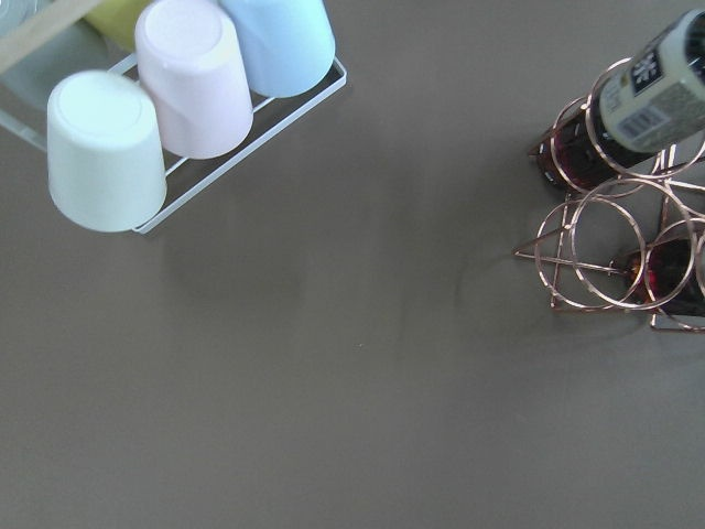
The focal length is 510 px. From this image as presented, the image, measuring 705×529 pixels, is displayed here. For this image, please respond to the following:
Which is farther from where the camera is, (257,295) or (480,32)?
(480,32)

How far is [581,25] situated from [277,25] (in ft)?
0.963

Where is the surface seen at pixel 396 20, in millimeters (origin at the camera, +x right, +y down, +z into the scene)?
(36, -210, 435)

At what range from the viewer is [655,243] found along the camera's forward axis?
391 mm

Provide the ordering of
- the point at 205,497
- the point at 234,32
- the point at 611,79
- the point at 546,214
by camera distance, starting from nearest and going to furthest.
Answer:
1. the point at 234,32
2. the point at 611,79
3. the point at 205,497
4. the point at 546,214

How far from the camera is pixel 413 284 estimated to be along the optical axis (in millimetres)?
414

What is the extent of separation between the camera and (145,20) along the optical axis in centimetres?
26.9

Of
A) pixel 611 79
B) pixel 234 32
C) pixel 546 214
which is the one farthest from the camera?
pixel 546 214

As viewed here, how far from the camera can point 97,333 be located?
40.2 cm

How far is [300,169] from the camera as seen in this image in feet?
1.382

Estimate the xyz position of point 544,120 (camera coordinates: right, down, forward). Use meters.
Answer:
(0.162, -0.124, 0.432)

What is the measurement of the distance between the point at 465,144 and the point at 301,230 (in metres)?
0.155

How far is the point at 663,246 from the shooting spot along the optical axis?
379mm

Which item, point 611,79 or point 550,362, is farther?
point 550,362

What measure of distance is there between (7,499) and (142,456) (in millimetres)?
107

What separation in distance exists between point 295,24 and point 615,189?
0.967 ft

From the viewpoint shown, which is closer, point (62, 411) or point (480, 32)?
point (62, 411)

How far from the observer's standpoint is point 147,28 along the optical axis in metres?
0.268

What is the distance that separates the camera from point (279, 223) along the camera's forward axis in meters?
0.416

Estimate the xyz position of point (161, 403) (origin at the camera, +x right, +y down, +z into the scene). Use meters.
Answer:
(-0.149, 0.106, 0.399)

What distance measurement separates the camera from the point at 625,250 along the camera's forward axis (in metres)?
0.421

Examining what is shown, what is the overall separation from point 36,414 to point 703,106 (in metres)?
0.498

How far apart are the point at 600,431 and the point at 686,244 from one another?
16.0 centimetres
